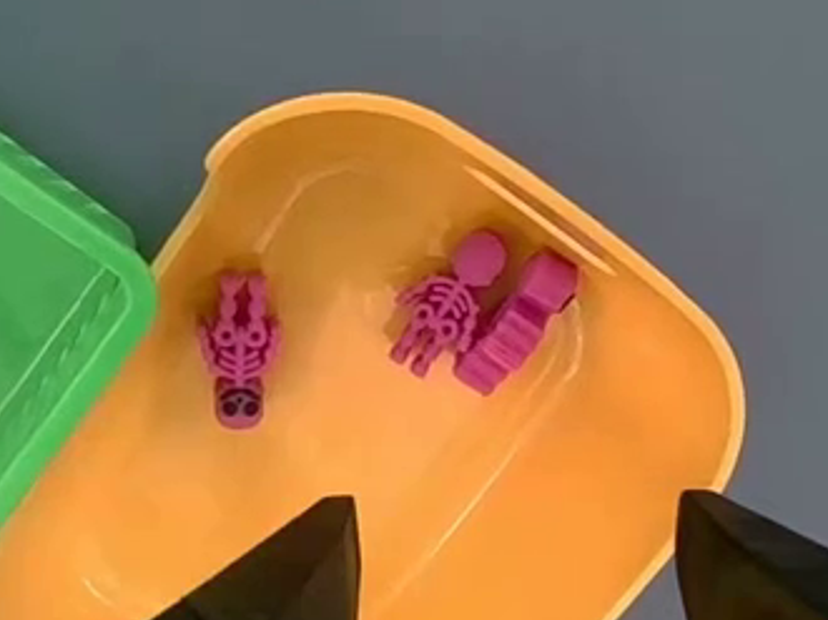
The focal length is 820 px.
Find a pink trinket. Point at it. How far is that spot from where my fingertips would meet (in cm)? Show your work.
Where the fingertips would meet: at (516, 543), depth ~ 10.9 cm
Pink trinket: at (445, 304), depth ~ 17.6 cm
Ahead = object depth - fingertip depth = 17.6 - 10.9 = 6.7 cm
Right of the fingertips ~ -0.9 cm
Down from the fingertips ~ -4.0 cm
Distance = sqrt(ahead**2 + right**2 + down**2) = sqrt(6.7**2 + (-0.9)**2 + (-4.0)**2) = 7.9 cm
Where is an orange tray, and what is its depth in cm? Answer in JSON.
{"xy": [518, 485], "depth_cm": 19.7}
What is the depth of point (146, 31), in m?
0.162
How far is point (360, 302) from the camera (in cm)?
18.5
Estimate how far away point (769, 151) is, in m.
0.183
